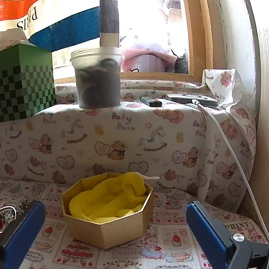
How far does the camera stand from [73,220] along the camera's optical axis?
0.16 metres

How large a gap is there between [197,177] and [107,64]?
25.8cm

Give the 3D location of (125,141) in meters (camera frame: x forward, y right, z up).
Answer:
(0.270, -0.015, -0.011)

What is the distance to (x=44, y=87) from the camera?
29.6cm

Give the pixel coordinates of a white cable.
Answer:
(192,99)

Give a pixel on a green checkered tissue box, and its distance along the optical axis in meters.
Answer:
(8, 95), 0.219 meters

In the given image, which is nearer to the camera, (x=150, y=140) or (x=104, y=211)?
(x=104, y=211)

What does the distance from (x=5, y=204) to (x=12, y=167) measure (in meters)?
0.10

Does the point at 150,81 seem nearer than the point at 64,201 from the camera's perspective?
No

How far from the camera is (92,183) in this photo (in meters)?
0.26

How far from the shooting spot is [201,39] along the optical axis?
365mm

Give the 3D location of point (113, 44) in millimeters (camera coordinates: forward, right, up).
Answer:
(266, -33, 162)

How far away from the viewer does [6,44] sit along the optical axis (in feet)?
0.67

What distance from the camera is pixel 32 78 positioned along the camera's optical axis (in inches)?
9.66

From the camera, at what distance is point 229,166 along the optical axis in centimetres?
28.9

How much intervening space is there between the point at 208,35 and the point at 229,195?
380 mm

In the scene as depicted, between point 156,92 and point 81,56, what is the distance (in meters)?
0.18

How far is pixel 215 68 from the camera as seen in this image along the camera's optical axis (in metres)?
0.34

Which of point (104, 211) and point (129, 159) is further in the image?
point (129, 159)

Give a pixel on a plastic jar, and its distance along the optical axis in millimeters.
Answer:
(97, 78), 260 millimeters
